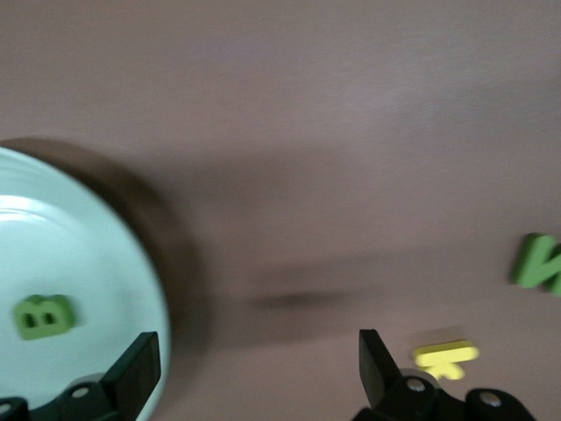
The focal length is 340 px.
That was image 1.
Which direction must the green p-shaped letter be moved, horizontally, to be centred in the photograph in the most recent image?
right
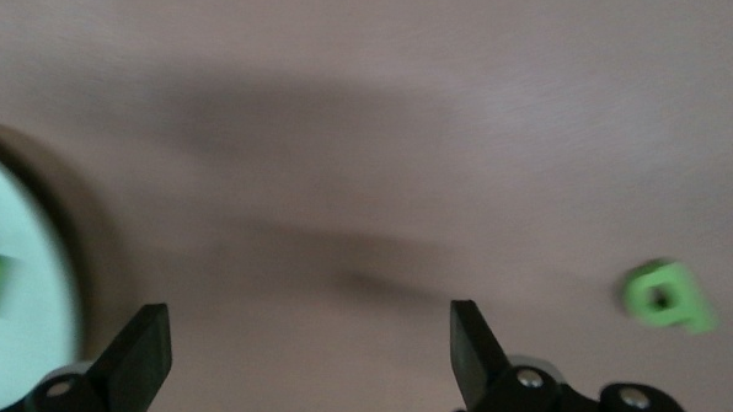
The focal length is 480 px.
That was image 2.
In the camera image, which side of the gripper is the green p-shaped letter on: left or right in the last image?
right
